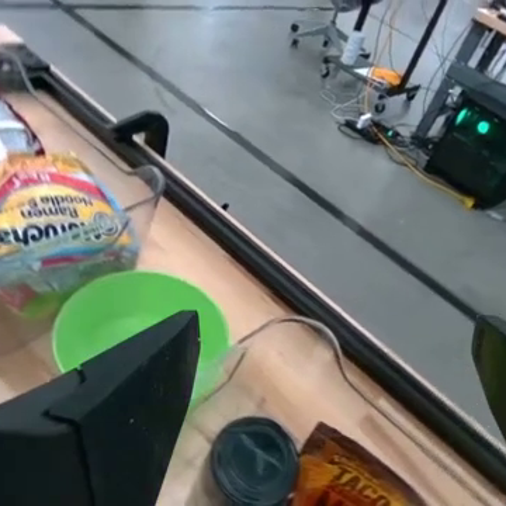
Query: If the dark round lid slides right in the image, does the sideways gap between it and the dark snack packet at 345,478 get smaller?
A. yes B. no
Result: A
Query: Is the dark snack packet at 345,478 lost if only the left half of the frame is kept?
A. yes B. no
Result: A
